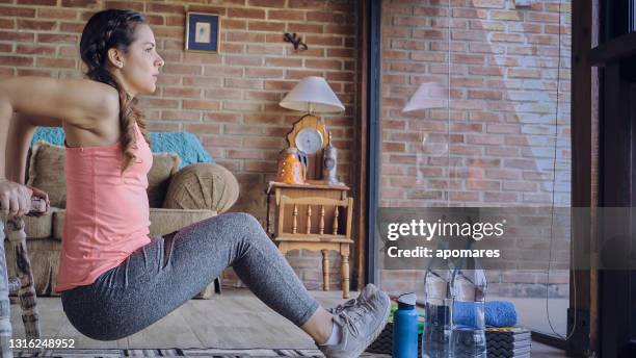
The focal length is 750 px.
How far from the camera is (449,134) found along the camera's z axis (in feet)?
11.0

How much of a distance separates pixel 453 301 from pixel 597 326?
400 millimetres

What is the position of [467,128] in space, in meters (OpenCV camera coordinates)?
(0.64, -0.22, 3.22)

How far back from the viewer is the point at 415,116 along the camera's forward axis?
3.81 m

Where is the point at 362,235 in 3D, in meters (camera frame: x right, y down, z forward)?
(0.28, 0.36, 4.72)

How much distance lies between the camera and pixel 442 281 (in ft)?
8.70

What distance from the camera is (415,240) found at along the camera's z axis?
3.80 m

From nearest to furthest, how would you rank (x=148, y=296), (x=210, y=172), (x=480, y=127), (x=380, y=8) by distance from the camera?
(x=148, y=296)
(x=480, y=127)
(x=210, y=172)
(x=380, y=8)

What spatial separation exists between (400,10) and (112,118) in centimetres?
295

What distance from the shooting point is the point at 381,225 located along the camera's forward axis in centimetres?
454

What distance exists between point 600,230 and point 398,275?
205 cm

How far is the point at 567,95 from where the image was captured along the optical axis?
238 cm

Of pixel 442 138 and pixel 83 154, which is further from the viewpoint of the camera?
pixel 442 138

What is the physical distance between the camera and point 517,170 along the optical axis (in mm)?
2756

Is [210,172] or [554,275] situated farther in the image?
[210,172]

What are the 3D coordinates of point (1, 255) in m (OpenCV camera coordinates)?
(-0.48, 0.12, 1.14)

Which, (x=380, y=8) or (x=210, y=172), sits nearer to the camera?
(x=210, y=172)

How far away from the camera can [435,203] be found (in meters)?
3.54

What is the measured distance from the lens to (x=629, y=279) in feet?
6.46

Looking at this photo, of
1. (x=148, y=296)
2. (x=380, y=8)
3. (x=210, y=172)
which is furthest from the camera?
(x=380, y=8)

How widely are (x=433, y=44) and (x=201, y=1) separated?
1.81 meters

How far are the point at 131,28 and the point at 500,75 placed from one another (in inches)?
66.8

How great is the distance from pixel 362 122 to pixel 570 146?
240 centimetres
